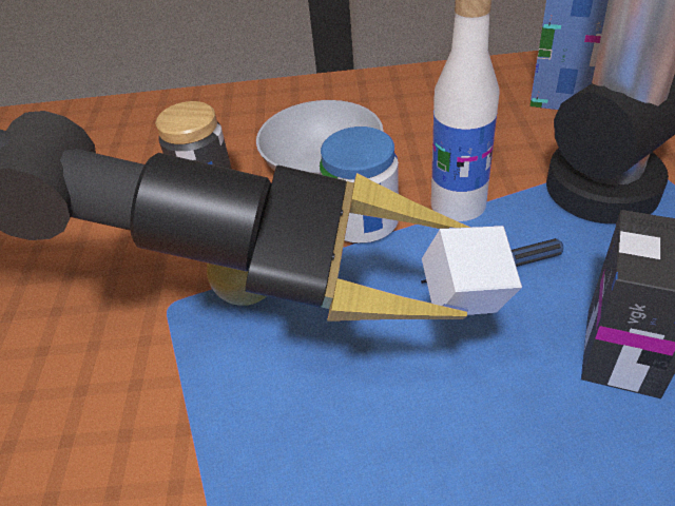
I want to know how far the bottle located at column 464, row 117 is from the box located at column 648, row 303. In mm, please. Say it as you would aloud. two hundred thirty-three millimetres
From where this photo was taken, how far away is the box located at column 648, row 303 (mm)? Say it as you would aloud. four hundred fourteen millimetres
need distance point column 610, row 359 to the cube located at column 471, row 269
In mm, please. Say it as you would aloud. one hundred sixty-six millimetres
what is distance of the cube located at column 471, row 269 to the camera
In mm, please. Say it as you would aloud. three hundred eighty-five millimetres
